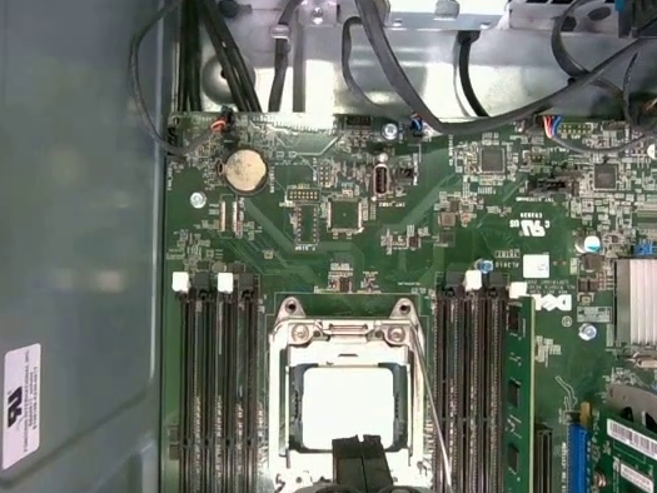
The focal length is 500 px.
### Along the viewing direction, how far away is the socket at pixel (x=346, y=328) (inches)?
9.4 in

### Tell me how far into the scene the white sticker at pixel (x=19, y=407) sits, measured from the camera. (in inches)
5.1 in

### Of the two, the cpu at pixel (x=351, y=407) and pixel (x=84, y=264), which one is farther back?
The cpu at pixel (x=351, y=407)

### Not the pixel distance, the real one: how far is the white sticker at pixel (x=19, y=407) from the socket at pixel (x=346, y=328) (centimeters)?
14.1 cm

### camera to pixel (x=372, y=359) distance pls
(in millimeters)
235 mm

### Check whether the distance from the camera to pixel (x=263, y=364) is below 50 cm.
Yes

